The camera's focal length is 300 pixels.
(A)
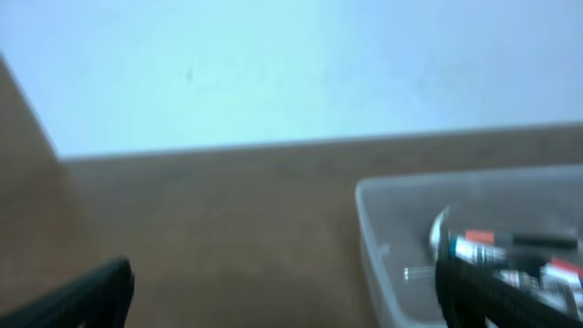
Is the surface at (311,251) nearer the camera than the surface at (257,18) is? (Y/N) Y
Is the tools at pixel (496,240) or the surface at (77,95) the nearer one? the tools at pixel (496,240)
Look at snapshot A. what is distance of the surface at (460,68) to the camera approx. 0.588 m
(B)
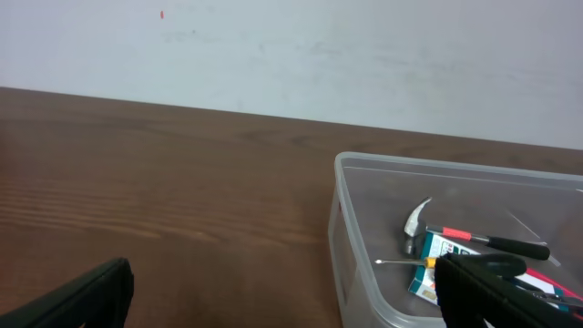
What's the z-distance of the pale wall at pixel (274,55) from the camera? approx. 0.549 m
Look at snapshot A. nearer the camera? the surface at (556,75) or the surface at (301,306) the surface at (301,306)
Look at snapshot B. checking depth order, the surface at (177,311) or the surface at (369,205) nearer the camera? the surface at (177,311)
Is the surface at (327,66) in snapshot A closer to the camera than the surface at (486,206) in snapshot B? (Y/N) N
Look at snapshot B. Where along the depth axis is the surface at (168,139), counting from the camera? approx. 0.484 m
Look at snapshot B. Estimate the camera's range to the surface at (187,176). approx. 0.406 m
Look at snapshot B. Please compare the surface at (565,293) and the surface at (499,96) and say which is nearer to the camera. the surface at (565,293)
